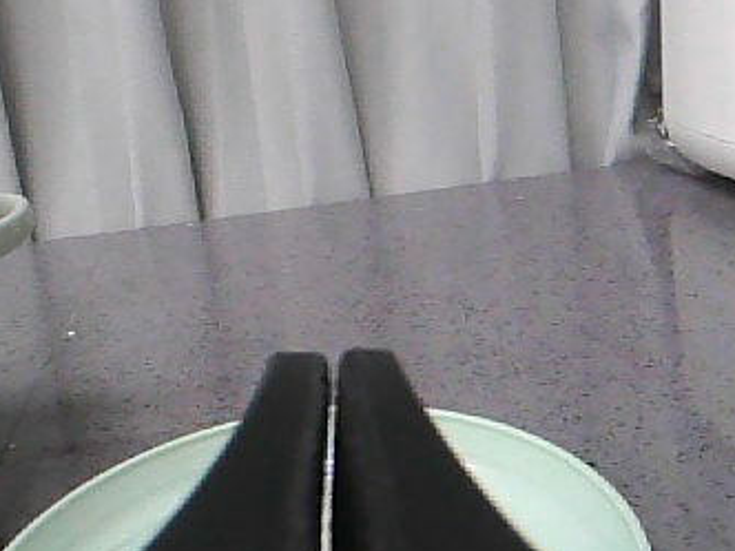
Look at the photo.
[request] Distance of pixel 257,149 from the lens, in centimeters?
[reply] 81.7
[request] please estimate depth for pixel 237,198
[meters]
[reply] 0.823
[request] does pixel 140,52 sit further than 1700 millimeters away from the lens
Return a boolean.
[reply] false
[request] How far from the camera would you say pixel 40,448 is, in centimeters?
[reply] 48.6
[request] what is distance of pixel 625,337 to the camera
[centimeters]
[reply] 53.1
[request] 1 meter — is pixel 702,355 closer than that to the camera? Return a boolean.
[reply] true
